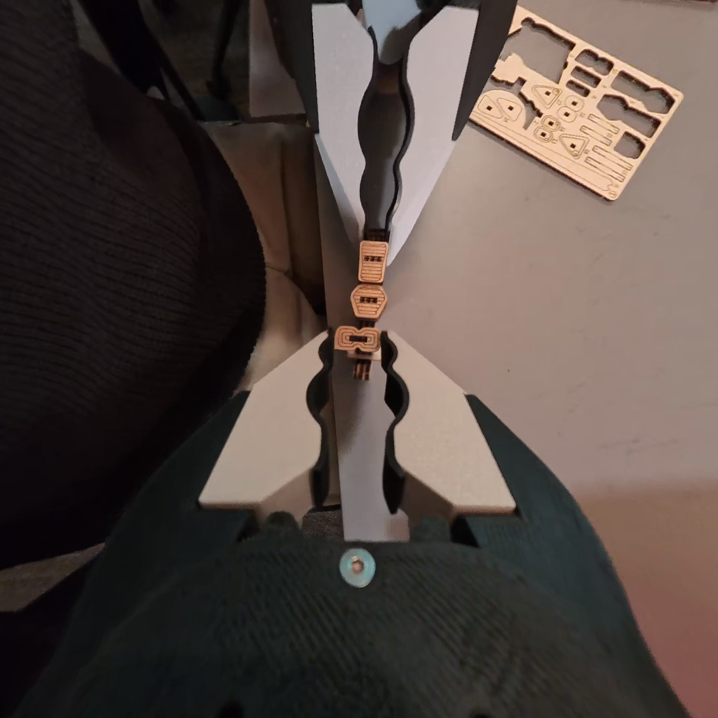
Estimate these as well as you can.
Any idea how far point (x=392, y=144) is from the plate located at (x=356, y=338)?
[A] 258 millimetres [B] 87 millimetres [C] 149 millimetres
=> C
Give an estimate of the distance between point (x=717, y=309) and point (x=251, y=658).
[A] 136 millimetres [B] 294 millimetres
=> B
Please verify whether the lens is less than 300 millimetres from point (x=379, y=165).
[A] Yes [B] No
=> A
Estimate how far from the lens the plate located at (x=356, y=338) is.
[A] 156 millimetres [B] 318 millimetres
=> A
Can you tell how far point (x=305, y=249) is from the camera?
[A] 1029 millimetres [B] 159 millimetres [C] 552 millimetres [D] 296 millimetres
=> D
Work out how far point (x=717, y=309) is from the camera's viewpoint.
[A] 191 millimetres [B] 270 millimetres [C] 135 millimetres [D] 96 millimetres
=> A
